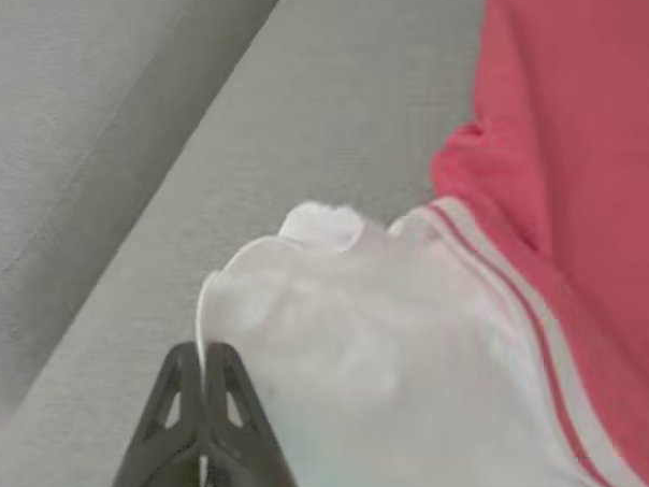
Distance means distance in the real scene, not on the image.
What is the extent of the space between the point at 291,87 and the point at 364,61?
43 mm

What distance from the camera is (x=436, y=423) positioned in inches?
5.80

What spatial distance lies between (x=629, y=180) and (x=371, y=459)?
0.504 ft

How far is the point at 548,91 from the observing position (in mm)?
261

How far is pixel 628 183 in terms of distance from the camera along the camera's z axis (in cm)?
22.3

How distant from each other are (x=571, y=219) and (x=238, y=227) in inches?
5.52

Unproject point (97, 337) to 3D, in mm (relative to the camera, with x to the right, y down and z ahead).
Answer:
(-117, 47, 253)

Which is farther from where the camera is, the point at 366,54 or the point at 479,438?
the point at 366,54

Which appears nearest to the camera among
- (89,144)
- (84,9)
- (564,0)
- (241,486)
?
(241,486)

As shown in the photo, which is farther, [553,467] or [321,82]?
[321,82]

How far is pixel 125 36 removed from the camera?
1.584 feet

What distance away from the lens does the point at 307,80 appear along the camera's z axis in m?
0.329

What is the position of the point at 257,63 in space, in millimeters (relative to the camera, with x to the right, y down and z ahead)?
(-47, -121, 372)

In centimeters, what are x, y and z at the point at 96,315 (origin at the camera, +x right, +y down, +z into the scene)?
(-12.3, 3.8, 26.6)

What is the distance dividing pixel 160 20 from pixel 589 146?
1.319 feet

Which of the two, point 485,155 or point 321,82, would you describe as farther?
point 321,82

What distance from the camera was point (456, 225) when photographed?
204 millimetres

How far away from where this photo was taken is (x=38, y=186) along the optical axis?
1.277 ft

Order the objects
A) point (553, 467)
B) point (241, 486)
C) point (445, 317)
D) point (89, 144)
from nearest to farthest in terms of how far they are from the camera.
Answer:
point (241, 486), point (553, 467), point (445, 317), point (89, 144)

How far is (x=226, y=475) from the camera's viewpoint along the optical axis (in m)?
0.072

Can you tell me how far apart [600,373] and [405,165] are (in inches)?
4.92

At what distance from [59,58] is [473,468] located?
19.39 inches

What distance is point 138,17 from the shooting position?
1.633ft
